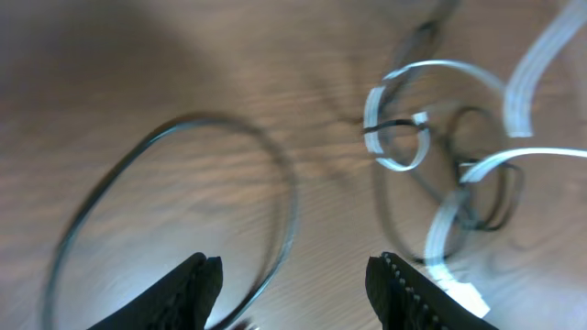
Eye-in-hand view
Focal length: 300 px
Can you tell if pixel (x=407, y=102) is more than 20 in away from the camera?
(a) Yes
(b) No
(b) No
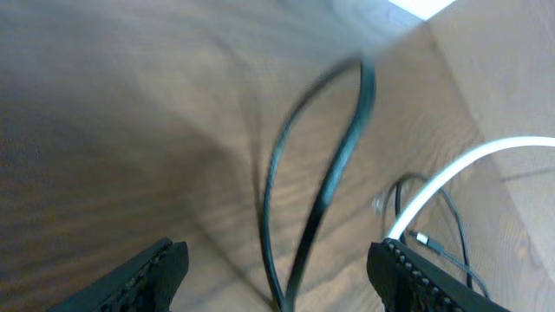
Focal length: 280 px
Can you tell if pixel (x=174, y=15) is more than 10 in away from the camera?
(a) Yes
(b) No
(b) No
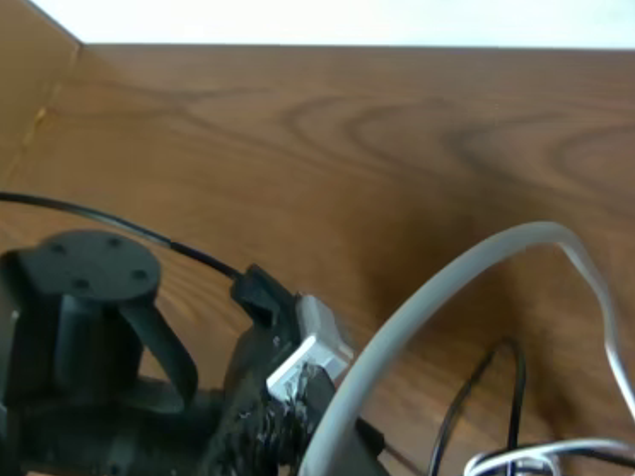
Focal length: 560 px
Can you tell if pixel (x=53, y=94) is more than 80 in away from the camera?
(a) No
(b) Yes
(a) No
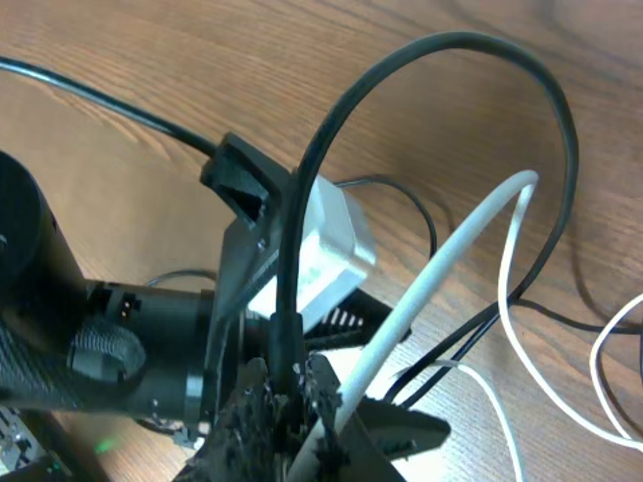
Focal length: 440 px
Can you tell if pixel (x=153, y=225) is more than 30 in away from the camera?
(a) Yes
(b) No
(b) No
